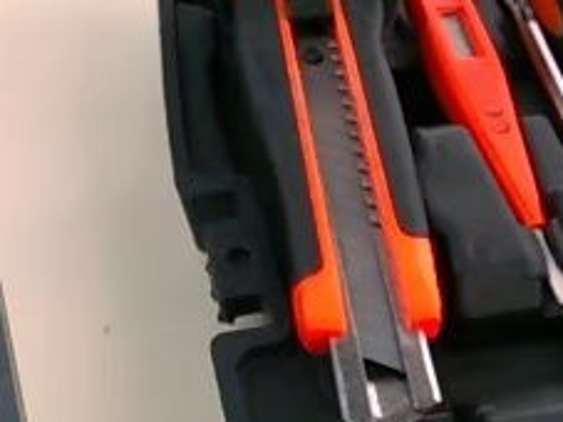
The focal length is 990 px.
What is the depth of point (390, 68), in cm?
25.6
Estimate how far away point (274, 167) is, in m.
0.214
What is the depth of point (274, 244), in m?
0.211
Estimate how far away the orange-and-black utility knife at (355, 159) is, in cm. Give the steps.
True span ≈ 3.1 cm
Edge pixels: (273, 176), (409, 149)
Span in the image = √((409 - 273)² + (176 - 149)²) = 139 px
Distance from the camera = focal length × true span / span in the image = 990 × 3.1 / 139 = 22.1 cm
